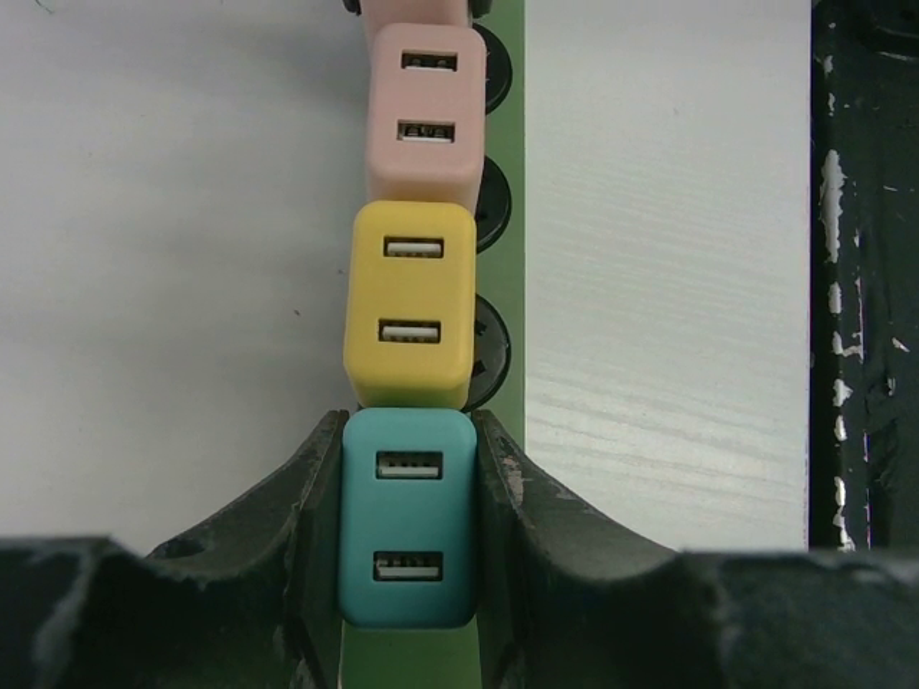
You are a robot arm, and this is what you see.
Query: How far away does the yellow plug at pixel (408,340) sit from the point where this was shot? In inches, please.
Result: 4.9 in
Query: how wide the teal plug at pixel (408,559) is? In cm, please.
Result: 2.4 cm
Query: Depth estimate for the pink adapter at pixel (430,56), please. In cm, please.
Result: 14.1 cm
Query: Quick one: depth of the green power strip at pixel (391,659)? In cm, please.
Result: 14.6 cm
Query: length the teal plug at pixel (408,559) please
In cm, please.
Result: 3.8 cm
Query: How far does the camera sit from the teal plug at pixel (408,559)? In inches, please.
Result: 4.4 in
